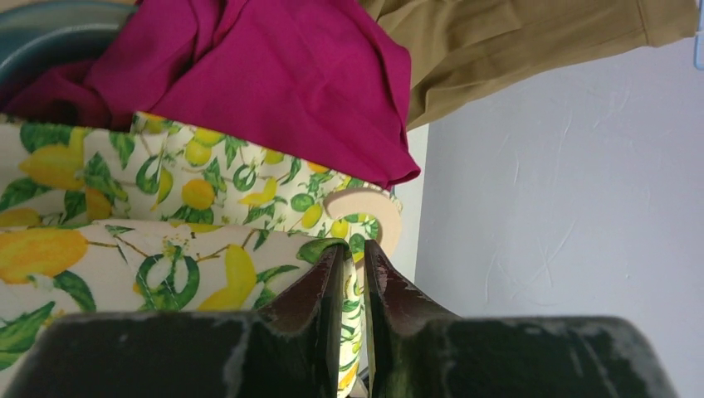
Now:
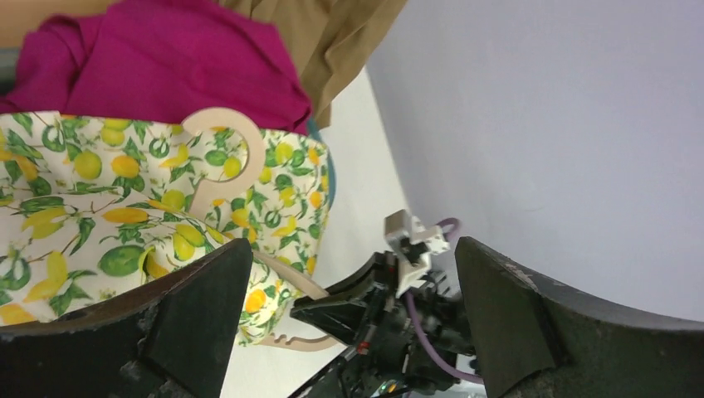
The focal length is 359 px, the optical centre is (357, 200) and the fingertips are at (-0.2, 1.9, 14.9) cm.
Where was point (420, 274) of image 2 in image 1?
out of view
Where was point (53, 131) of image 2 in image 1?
[154, 163]
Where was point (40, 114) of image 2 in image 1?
[147, 138]
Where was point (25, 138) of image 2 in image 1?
[113, 167]
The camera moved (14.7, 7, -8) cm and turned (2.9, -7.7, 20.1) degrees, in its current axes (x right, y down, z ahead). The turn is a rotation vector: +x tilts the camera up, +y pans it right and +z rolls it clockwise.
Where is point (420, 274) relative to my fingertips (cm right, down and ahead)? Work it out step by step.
Match in image 1: out of view, so can't triangulate
Estimated depth ~ 34.4 cm
Right of the camera = (x - centre x) * depth / focal length = (420 - 357) * 34.4 / 359 = 6.0 cm
Down from the camera = (y - centre y) * depth / focal length = (274 - 200) * 34.4 / 359 = 7.1 cm
Offset = (right, down, depth) - fingertips = (6.0, 7.1, 34.4) - (-0.2, 1.9, 14.9) = (6.2, 5.2, 19.5) cm
Is that point where the fingertips would close? no
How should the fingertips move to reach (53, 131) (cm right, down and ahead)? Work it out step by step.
Match in image 1: (154, 163)
Lens distortion: small
With the camera's turn undone = (154, 163) rotated by (-2.9, 7.7, -20.1) degrees = (215, 242)
Shift in x = 215 - 53 = 162 px
Pixels from centre = 215 - 357 = -142 px
Depth = (focal length * move right - pixels from centre * move ahead) / shift = (359 * 14.7 - (-142) * (-8)) / 162 = (5277.3 - 1136) / 162 = 4141.3 / 162 = 25.6 cm
Right of the camera ~ -22.0 cm
Down from the camera ~ -5.0 cm
Offset = (right, down, depth) - fingertips = (-22.0, -5.0, 25.6) - (-0.2, 1.9, 14.9) = (-21.8, -6.9, 10.7) cm
Is that point where the fingertips would close? no
